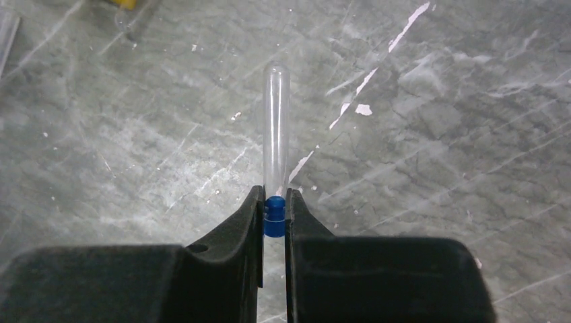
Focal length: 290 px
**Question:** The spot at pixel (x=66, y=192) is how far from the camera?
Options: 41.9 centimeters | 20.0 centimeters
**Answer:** 20.0 centimeters

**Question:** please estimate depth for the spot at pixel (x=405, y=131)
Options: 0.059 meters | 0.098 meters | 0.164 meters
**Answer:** 0.164 meters

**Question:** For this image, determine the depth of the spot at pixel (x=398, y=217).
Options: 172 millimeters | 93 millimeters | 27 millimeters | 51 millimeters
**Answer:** 172 millimeters

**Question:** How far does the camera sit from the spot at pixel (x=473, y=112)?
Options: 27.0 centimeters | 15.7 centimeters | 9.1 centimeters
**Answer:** 15.7 centimeters

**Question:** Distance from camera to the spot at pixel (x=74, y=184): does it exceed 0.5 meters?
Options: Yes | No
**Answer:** No

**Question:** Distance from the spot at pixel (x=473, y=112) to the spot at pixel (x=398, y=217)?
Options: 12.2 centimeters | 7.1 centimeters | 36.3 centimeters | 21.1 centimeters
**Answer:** 7.1 centimeters

